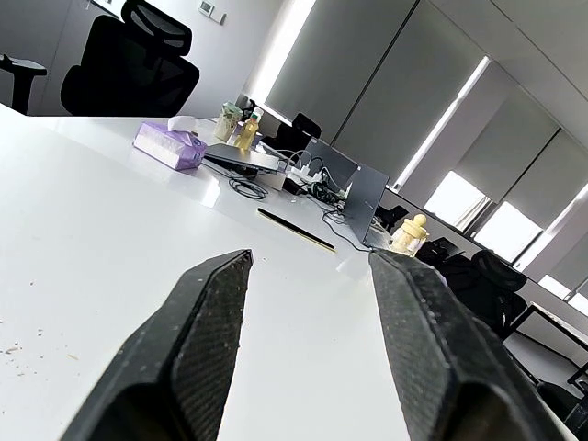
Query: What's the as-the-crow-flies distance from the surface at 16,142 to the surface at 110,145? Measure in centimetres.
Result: Around 16.3 centimetres, point to point.
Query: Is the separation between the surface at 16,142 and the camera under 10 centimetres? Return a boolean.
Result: False
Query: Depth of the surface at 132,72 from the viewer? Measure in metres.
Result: It's roughly 1.360 metres from the lens.
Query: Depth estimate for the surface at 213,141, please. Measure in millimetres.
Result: It's 1039 millimetres away.
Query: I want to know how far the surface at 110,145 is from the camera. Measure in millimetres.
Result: Around 497 millimetres.
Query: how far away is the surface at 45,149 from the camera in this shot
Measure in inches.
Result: It's roughly 14.5 inches from the lens.
